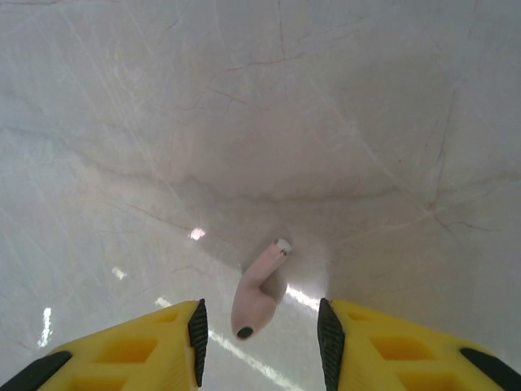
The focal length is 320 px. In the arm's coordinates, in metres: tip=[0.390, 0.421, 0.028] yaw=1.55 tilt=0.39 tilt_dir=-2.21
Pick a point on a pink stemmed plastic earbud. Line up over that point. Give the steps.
Pink stemmed plastic earbud: pixel (254, 307)
Spot straight below the gripper: (262, 315)
Gap right in the picture ≈ -0.003 m
Gap up in the picture ≈ 0.002 m
Picture right, in the arm's axes = (cos(yaw), sin(yaw)) = (cos(1.55), sin(1.55)) = (0.021, 1.000)
Picture up, in the arm's axes = (-sin(yaw), cos(yaw)) = (-1.000, 0.021)
Move = gap right × picture right + gap up × picture up = -0.003 × (0.021, 1.000) + 0.002 × (-1.000, 0.021) = (-0.002, -0.003) m
New position = tip + move = (0.390, 0.421) + (-0.002, -0.003) = (0.388, 0.418) m
Distance to move = √((-0.002)² + (-0.003)²) = 0.004 m
Lined up to begin with (within 0.02 m)? 0.004 < 0.02, so yes
